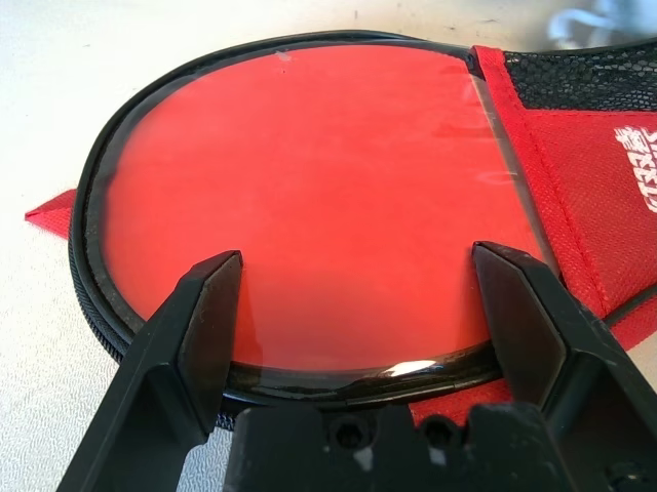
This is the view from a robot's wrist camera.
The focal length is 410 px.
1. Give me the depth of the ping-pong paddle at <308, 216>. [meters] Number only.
0.139
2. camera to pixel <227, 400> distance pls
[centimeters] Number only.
10.2
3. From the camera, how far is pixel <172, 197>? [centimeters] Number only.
14.7
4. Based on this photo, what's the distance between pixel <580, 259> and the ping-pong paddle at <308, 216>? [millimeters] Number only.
85
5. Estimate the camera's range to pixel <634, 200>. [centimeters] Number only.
12.9
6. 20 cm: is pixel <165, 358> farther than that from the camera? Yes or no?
no
